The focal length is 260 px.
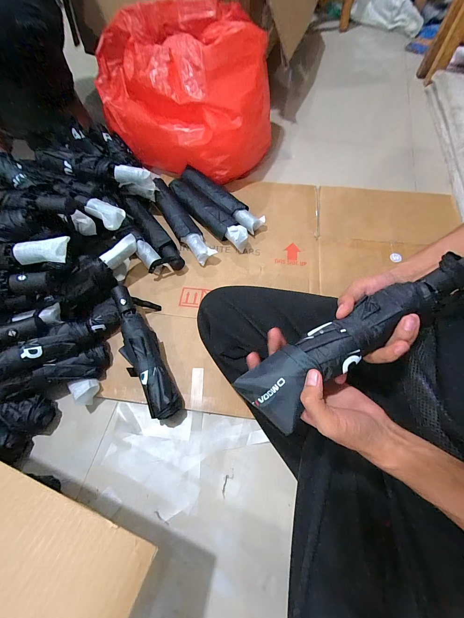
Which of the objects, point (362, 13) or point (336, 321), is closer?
point (336, 321)

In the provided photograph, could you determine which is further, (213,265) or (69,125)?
(69,125)

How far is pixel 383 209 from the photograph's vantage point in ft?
2.34

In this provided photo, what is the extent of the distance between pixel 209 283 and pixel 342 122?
943mm

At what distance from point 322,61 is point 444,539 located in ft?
5.01

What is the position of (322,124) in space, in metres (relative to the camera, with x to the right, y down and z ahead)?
(0.347, -0.704, 0.998)

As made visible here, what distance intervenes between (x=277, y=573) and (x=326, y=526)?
14.2cm

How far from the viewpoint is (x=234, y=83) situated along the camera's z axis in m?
0.63

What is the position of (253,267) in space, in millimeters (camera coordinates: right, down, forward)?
(53, -102, 640)

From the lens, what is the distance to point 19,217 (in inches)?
18.96

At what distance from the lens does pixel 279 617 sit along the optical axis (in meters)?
0.37

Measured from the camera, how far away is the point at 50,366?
479 millimetres

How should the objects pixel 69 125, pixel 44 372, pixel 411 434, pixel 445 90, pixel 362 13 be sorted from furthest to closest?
pixel 362 13 → pixel 445 90 → pixel 69 125 → pixel 44 372 → pixel 411 434

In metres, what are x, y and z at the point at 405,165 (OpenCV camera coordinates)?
(0.553, -0.456, 0.832)

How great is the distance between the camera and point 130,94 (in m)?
0.69

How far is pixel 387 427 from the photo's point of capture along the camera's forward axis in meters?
0.28

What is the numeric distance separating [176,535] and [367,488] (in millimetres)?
309

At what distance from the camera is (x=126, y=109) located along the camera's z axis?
705 millimetres

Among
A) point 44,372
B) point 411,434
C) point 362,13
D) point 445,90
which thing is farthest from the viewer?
point 362,13

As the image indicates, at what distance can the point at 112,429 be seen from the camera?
49.3 cm

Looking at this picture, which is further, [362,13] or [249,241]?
[362,13]

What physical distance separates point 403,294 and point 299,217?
0.47 metres

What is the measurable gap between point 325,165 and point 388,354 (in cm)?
74.6
